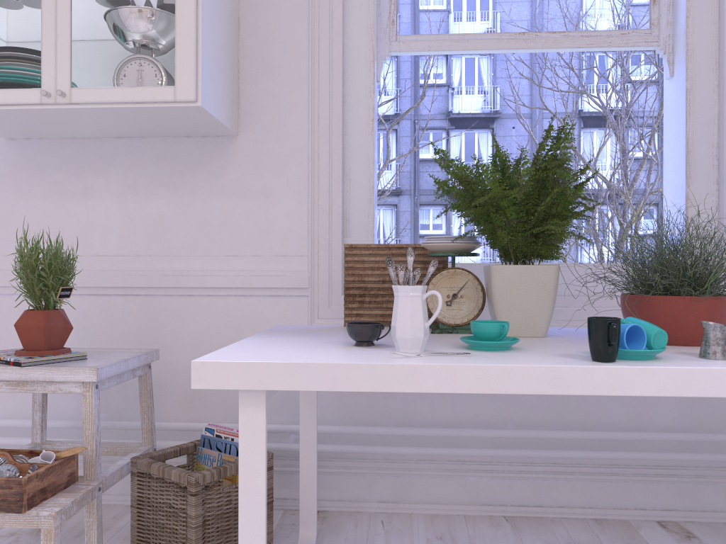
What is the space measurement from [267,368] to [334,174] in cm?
113

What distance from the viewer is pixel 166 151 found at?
215cm

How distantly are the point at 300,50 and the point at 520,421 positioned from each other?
1.44 meters

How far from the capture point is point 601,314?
204cm

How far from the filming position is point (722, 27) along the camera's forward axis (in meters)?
2.03

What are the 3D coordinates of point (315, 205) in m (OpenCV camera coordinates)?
(-0.16, -0.22, 2.10)

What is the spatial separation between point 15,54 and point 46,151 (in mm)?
467

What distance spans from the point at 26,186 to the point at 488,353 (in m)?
1.77

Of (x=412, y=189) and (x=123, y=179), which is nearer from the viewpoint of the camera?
(x=123, y=179)

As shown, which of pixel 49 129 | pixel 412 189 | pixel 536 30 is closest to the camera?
pixel 49 129

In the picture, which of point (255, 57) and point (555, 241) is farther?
point (255, 57)

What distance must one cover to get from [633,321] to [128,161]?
5.59ft

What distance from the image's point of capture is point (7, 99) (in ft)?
5.82

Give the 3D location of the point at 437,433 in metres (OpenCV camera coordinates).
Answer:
(0.24, 0.52, 2.02)

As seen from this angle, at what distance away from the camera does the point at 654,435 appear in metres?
1.97

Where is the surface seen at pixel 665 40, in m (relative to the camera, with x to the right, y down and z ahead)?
(1.04, -0.79, 2.16)

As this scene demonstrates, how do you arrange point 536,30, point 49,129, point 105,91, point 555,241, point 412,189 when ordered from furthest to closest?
point 412,189 > point 536,30 > point 49,129 > point 105,91 > point 555,241

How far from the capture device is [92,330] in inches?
85.2

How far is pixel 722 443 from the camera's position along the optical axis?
202cm

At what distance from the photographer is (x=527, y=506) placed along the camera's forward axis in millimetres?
2014

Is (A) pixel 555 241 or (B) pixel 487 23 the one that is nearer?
(A) pixel 555 241

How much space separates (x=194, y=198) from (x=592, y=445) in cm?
155

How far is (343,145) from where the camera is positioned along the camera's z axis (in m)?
2.14
